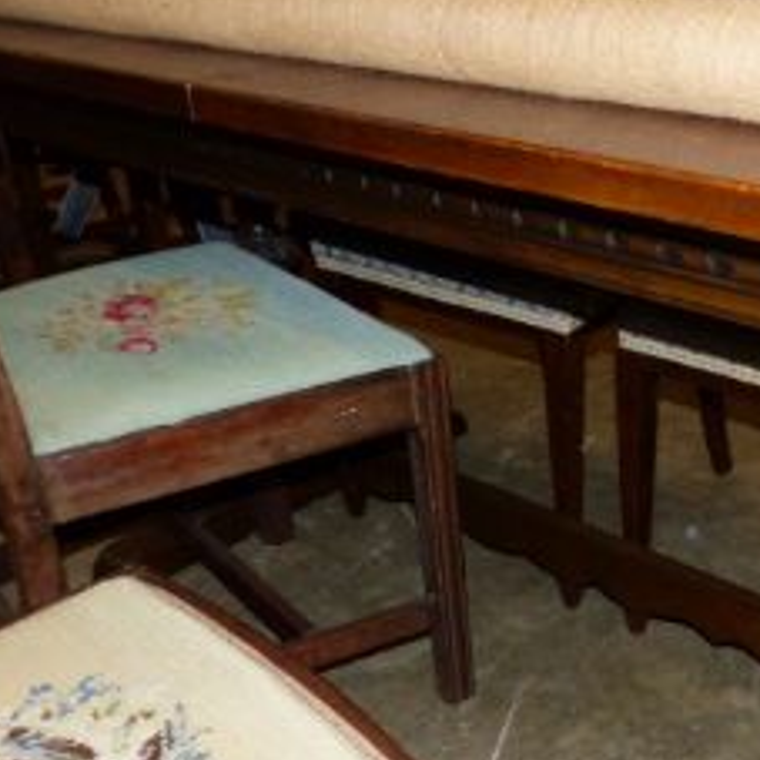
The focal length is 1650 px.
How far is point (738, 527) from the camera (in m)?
2.386
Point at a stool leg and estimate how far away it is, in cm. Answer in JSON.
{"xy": [637, 453], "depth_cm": 208.7}
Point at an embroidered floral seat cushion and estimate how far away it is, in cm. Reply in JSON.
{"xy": [175, 343], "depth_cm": 171.6}
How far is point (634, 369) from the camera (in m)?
2.030
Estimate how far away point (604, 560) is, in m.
2.013
